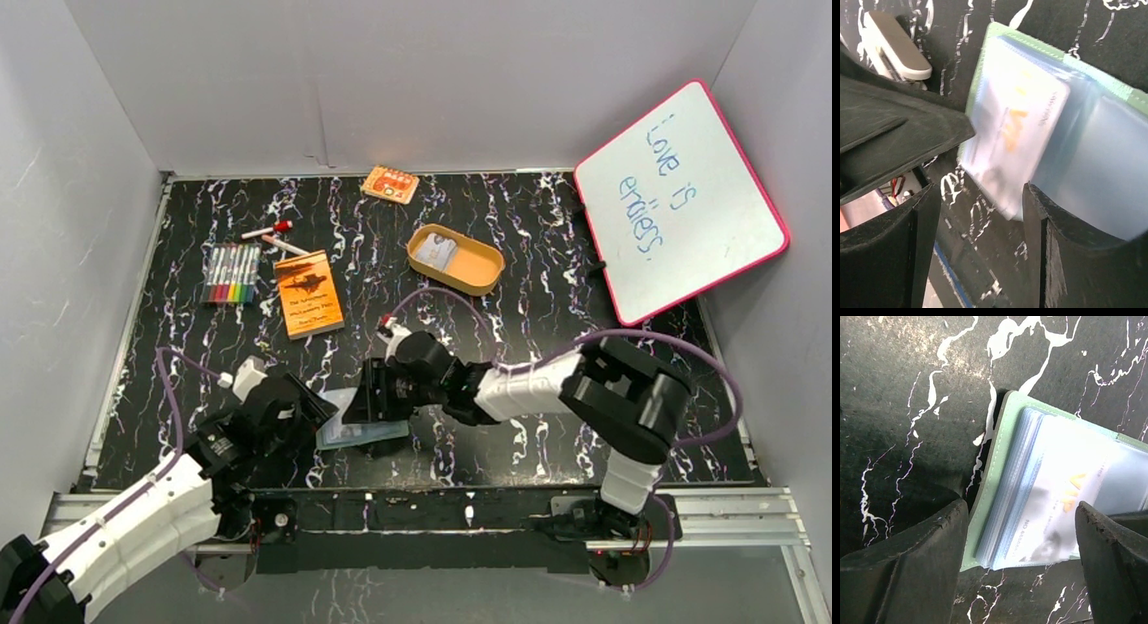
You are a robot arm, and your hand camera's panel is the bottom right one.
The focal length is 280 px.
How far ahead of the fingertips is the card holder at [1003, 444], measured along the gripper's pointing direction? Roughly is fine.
1 inch
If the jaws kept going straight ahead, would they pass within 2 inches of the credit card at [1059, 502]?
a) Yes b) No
a
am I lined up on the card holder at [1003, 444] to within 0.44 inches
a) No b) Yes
a
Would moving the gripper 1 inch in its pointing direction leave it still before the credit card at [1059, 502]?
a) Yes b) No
b
